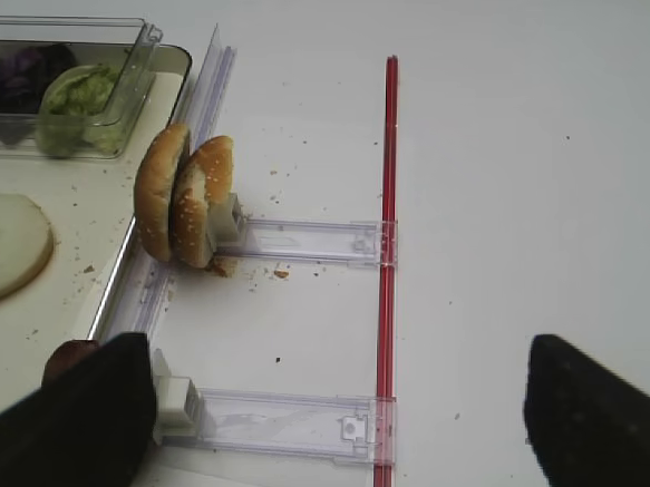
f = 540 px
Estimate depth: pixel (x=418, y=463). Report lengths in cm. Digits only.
32.0

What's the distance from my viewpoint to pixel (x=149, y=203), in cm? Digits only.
32.8

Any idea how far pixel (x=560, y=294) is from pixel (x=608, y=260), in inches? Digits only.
2.0

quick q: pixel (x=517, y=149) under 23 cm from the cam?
no

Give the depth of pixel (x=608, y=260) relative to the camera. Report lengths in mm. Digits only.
396

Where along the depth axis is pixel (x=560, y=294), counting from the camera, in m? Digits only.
0.381

